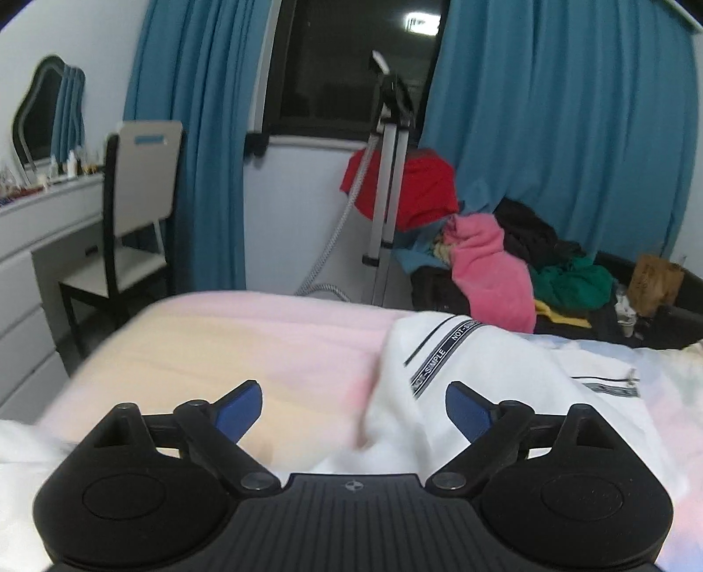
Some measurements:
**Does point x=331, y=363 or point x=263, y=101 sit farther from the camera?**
Point x=263, y=101.

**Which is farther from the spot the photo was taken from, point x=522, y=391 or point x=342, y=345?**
Point x=342, y=345.

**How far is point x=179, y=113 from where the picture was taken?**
125.7 cm.

